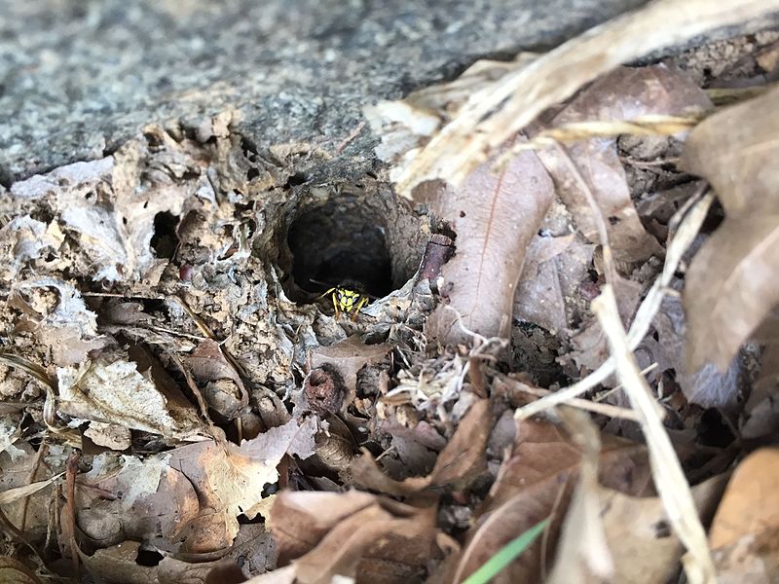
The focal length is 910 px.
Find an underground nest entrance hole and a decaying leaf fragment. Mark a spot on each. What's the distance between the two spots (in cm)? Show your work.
Underground nest entrance hole: pixel (352, 243), depth ≈ 27.4 cm
Decaying leaf fragment: pixel (187, 490), depth ≈ 20.6 cm
Difference in the image plane ≈ 6.8 cm
Depth difference = 27.4 - 20.6 = 6.8 cm
Distance = √(difference in the image plane² + depth difference²) = √(6.8² + 6.8²) = 9.6 cm
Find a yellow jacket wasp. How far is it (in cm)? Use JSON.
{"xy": [347, 298], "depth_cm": 22.8}
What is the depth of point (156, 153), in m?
0.169
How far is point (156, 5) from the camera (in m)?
0.137
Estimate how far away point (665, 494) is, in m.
0.148
